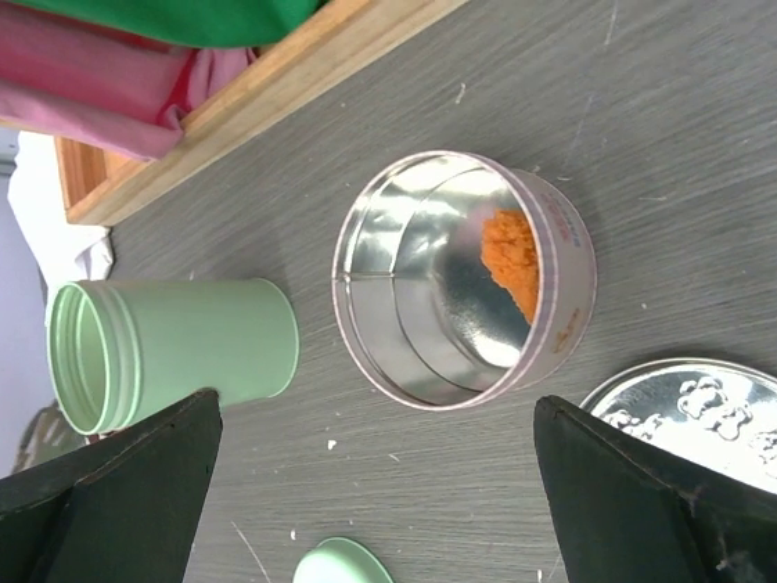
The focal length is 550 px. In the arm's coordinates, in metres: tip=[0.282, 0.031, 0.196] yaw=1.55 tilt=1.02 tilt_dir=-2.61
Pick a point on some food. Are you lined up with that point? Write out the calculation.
Food: pixel (508, 255)
Where the gripper would land if lowered vertically: (604, 355)
Gap right in the picture ≈ -0.034 m
Gap up in the picture ≈ 0.052 m
Picture right, in the arm's axes = (cos(yaw), sin(yaw)) = (cos(1.55), sin(1.55)) = (0.021, 1.000)
Picture up, in the arm's axes = (-sin(yaw), cos(yaw)) = (-1.000, 0.021)
Move = gap right * picture right + gap up * picture up = -0.034 * (0.021, 1.000) + 0.052 * (-1.000, 0.021) = (-0.053, -0.033) m
Target = tip + move = (0.282, 0.031) + (-0.053, -0.033) = (0.229, -0.002) m
Length of the move = sqrt((-0.053)^2 + (-0.033)^2) = 0.062 m
Lined up (within 0.02 m)? 0.062 >= 0.02, so no
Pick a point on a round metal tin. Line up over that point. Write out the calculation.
Round metal tin: pixel (730, 418)
Where the gripper would land if lowered vertically: (604, 355)
Gap right in the picture ≈ 0.060 m
Gap up in the picture ≈ -0.026 m
Picture right, in the arm's axes = (cos(yaw), sin(yaw)) = (cos(1.55), sin(1.55)) = (0.021, 1.000)
Picture up, in the arm's axes = (-sin(yaw), cos(yaw)) = (-1.000, 0.021)
Move = gap right * picture right + gap up * picture up = 0.060 * (0.021, 1.000) + (-0.026) * (-1.000, 0.021) = (0.027, 0.059) m
Target = tip + move = (0.282, 0.031) + (0.027, 0.059) = (0.309, 0.090) m
Length of the move = sqrt(0.027^2 + 0.059^2) = 0.065 m
Lined up before the move (within 0.02 m)? 0.065 >= 0.02, so no
